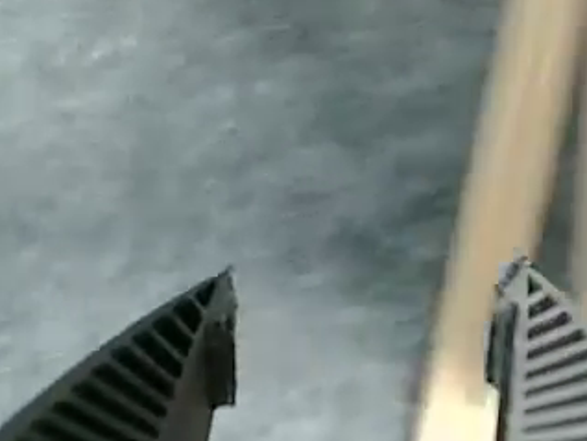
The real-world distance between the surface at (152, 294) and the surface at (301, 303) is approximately 39 mm.
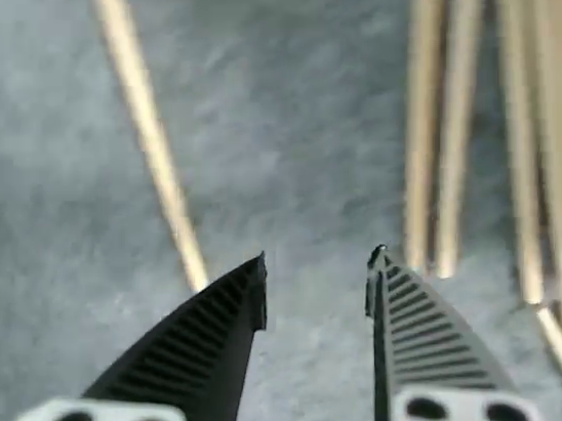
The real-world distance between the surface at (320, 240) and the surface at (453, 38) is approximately 78 mm.
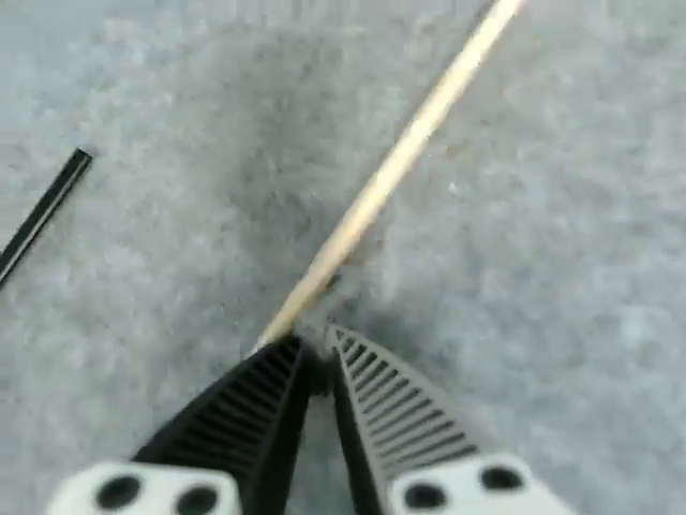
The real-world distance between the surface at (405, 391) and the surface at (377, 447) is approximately 16 mm.
